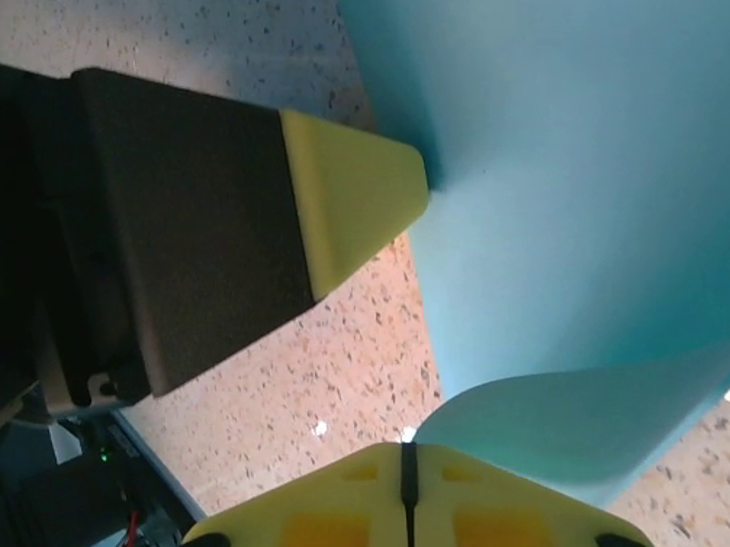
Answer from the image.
| farther one between the point at (x=177, y=459) and the point at (x=373, y=396) | The point at (x=177, y=459). |
| lens-to-point at (x=495, y=267) distance | 0.128 m. |
| Distance (the point at (x=495, y=267), the point at (x=373, y=396)) | 0.070 m. |
| closer: the point at (x=598, y=106) or the point at (x=389, y=411) | The point at (x=598, y=106). |
| the point at (x=298, y=87) z-depth | 0.166 m. |
| depth at the point at (x=309, y=282) | 0.106 m. |
| the point at (x=298, y=87)–the point at (x=309, y=282) distance | 0.082 m. |
